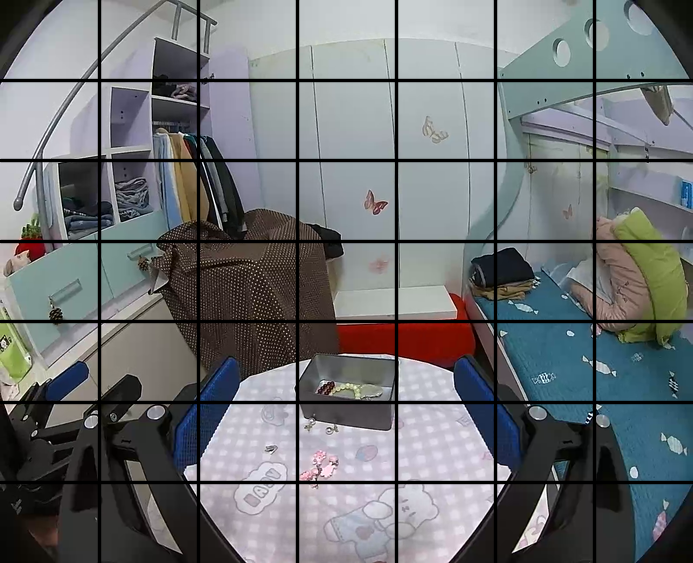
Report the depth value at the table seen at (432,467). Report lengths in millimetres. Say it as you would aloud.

two hundred seventy-seven millimetres

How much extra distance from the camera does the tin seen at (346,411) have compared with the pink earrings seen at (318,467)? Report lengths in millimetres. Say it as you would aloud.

fifty-four millimetres

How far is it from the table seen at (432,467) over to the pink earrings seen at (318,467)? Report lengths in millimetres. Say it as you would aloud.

one hundred fifty-three millimetres

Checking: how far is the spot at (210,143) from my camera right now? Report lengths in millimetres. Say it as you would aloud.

one thousand one hundred seventeen millimetres

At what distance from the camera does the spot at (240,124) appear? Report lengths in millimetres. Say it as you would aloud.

one thousand one hundred ninety-seven millimetres

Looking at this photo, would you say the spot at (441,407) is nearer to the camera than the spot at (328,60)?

yes

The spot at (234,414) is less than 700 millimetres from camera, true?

yes

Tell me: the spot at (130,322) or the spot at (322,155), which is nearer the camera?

the spot at (130,322)

